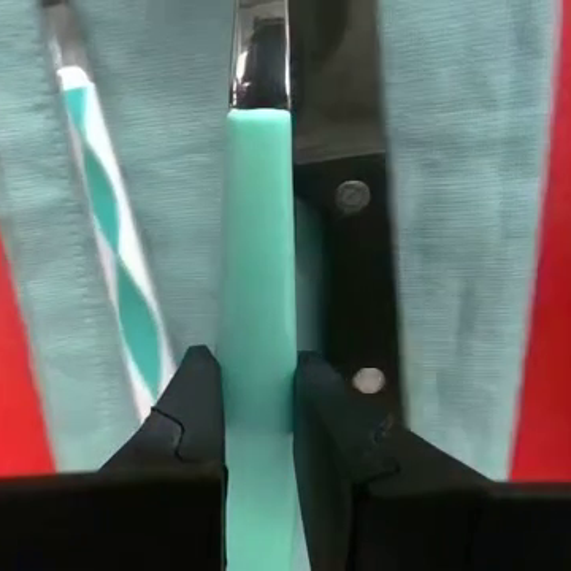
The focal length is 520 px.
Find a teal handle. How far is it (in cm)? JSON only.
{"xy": [257, 343], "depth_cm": 9.4}
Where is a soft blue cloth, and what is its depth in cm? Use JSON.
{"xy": [468, 48], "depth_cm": 10.5}
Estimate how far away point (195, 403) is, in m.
0.08
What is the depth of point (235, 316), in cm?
9.4
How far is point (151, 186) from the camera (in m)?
0.12
